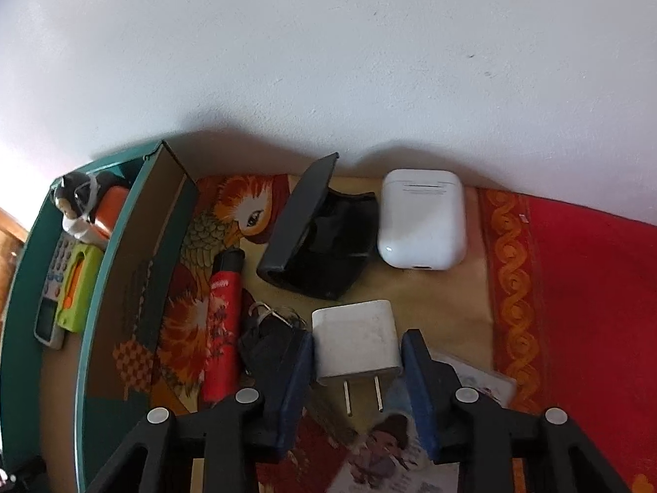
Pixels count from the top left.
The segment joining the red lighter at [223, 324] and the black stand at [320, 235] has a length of 3 inches.
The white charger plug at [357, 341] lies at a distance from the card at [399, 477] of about 3 inches.
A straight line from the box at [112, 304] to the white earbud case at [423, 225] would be 7 inches long.
